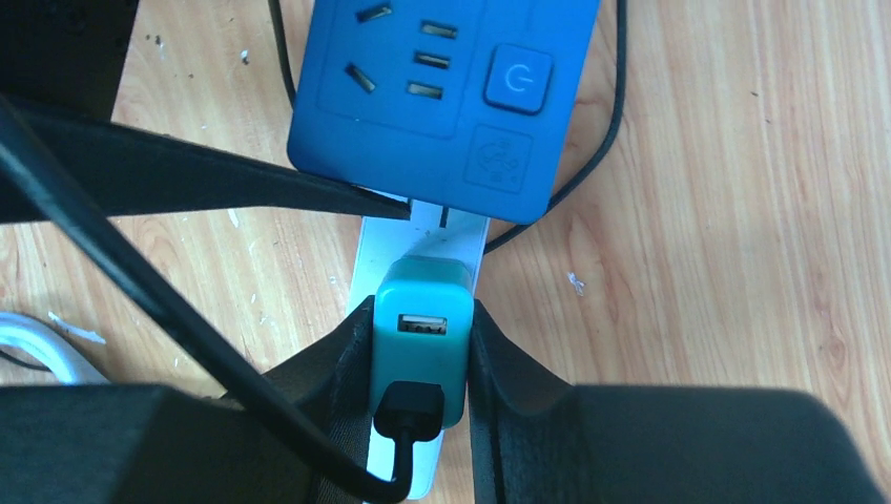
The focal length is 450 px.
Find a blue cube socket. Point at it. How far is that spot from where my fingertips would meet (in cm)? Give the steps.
Where the fingertips would meet: pixel (423, 309), depth ≈ 14.9 cm
Blue cube socket: pixel (434, 102), depth ≈ 9.6 cm
Forward = object depth - fingertip depth = 9.6 - 14.9 = -5.3 cm
Right of the fingertips ≈ 0.4 cm
Down from the fingertips ≈ -5.1 cm
Total distance = √(forward² + right² + down²) = √((-5.3)² + 0.4² + (-5.1)²) = 7.4 cm
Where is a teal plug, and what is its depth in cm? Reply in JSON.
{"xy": [425, 294], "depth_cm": 11.5}
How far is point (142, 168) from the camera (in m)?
0.071
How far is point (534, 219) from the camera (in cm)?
9.9
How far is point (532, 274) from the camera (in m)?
0.187
